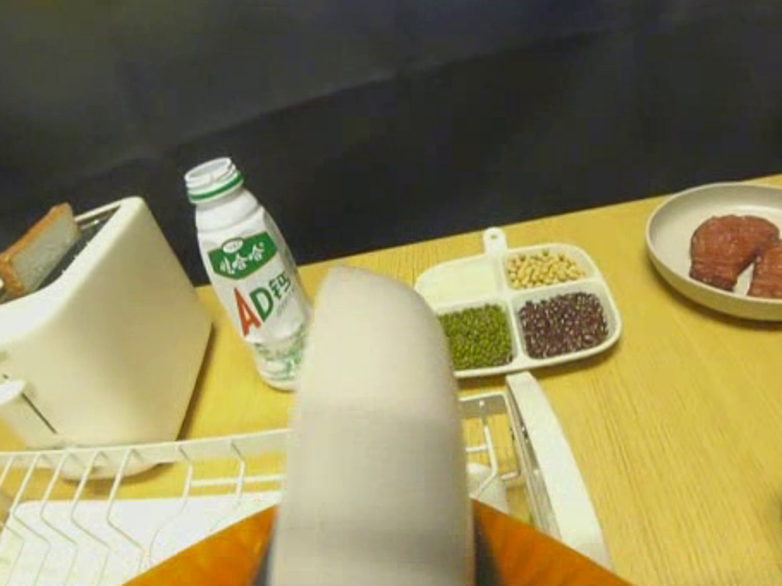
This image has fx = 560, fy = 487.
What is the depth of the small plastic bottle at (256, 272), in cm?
38.0
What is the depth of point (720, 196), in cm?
45.1
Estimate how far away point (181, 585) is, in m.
0.094
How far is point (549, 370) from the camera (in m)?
0.360
